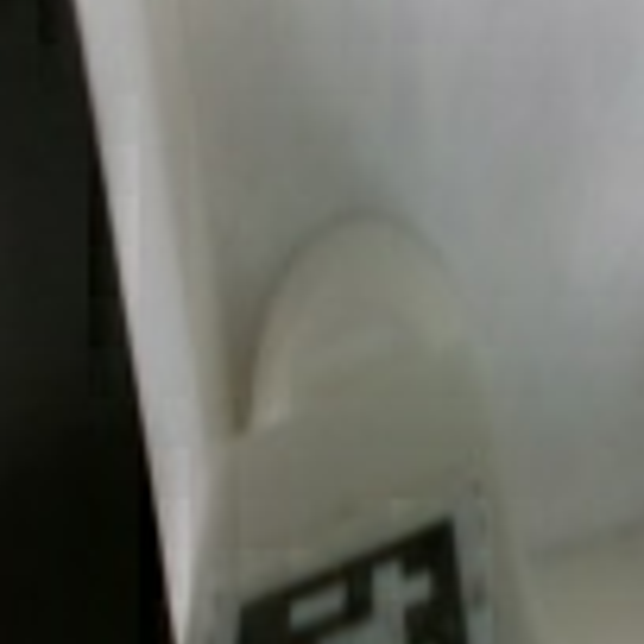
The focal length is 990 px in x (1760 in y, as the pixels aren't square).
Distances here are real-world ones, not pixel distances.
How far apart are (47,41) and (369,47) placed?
4.2cm

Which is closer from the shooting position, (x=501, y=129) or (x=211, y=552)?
(x=211, y=552)

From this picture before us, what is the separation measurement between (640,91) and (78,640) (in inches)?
3.71

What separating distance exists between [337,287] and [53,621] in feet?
0.178

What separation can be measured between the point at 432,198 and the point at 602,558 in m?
0.041

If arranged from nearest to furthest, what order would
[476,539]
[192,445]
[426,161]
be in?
[476,539] < [192,445] < [426,161]

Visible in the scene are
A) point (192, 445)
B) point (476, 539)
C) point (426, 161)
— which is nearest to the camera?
point (476, 539)

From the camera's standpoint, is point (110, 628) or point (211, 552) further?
point (110, 628)

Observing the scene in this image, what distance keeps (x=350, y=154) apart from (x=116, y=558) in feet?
0.162

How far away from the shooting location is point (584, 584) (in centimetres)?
14.5

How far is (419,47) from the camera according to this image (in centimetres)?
13.5

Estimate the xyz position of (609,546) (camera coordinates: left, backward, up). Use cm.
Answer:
(-4.4, -14.9, -1.9)

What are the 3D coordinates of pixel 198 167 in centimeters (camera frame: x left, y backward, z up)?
(1.7, -13.8, 1.2)

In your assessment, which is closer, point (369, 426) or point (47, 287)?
point (369, 426)

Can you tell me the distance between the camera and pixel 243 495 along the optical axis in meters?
0.107

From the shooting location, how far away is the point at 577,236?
141mm

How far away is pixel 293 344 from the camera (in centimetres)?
13.0

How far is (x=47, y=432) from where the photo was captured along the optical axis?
0.147 meters

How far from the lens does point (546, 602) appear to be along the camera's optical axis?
144 mm

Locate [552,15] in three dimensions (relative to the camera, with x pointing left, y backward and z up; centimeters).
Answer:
(-3.1, -13.5, 2.3)

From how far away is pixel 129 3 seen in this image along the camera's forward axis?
0.109 metres

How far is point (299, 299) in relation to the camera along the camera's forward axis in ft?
0.442

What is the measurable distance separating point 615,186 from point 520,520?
3.2 cm
